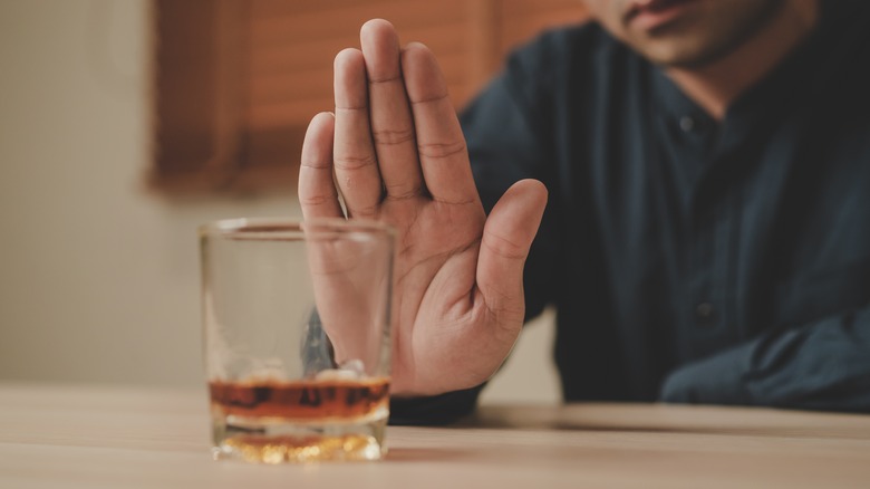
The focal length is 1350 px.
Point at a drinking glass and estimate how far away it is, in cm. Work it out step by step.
Location: (298, 337)
Opposite edges: (293, 221), (302, 460)
Apparent size = √((302 − 293)² + (460 − 221)²) = 239 px
Physical size ≈ 9.7 cm
Distance = focal length × physical size ÷ apparent size = 1350 × 9.7 ÷ 239 = 54.8 cm
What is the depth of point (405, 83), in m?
0.711
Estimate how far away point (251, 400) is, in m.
0.547
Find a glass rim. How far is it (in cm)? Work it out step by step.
Location: (290, 228)
Opposite edges: (199, 228), (393, 228)
Apparent size = 393 − 199 = 194 px
Physical size ≈ 7.9 cm
Distance = focal length × physical size ÷ apparent size = 1350 × 7.9 ÷ 194 = 55.0 cm
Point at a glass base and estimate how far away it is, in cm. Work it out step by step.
Location: (299, 440)
Opposite edges: (214, 440), (382, 440)
Apparent size = 382 − 214 = 168 px
Physical size ≈ 6.8 cm
Distance = focal length × physical size ÷ apparent size = 1350 × 6.8 ÷ 168 = 54.6 cm
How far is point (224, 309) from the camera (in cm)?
55.2
